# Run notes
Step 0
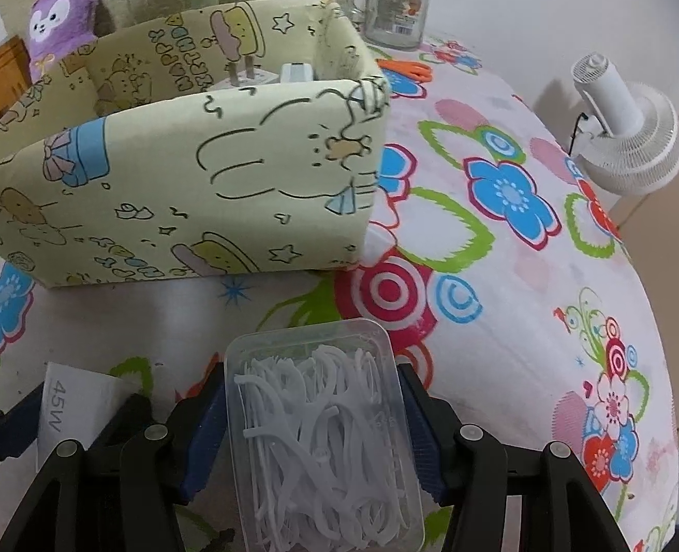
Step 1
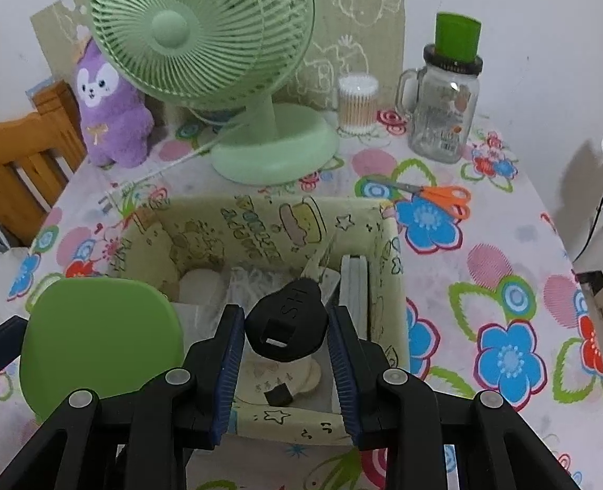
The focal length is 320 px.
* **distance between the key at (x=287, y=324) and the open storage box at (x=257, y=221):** 13.6 centimeters
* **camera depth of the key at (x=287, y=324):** 11.6 centimeters
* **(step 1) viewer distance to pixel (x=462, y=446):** 6.6 centimeters
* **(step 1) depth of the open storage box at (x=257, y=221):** 24.1 centimeters
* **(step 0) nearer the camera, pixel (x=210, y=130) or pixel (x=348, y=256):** pixel (x=210, y=130)
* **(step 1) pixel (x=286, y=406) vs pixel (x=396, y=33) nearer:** pixel (x=286, y=406)
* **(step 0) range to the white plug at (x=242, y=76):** 15.9 centimeters
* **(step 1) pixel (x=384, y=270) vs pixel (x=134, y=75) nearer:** pixel (x=384, y=270)
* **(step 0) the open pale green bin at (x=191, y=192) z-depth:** 9.2 centimeters
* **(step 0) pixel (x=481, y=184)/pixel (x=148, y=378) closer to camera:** pixel (x=148, y=378)
